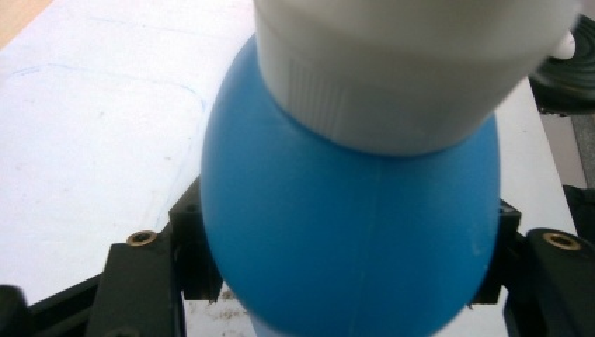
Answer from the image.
[INFO] pixel [80, 191] z distance from camera: 21.5 centimeters.
[INFO] depth offset pixel [20, 14] relative to pixel [229, 296]: 12.1 centimeters.
[INFO] camera proximity pixel [533, 264] vs pixel [223, 302]: Pixel [533, 264].
[INFO] pixel [136, 198] camera distance: 21.5 centimeters.
[INFO] pixel [545, 186] depth value: 24.5 centimeters.
